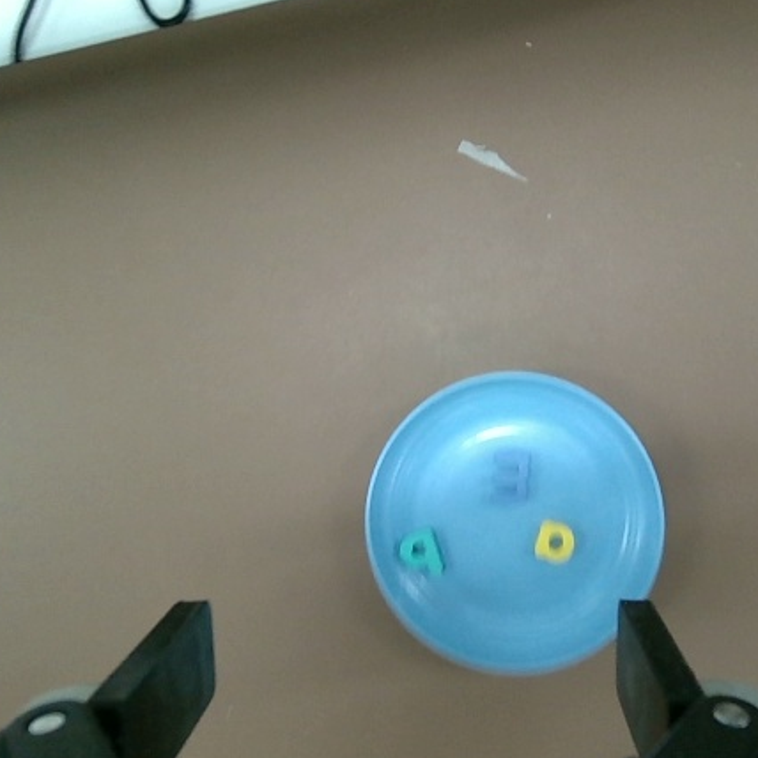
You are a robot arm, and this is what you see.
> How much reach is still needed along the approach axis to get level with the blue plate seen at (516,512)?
approximately 302mm
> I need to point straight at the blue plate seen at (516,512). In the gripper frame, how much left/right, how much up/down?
48mm right and 72mm down
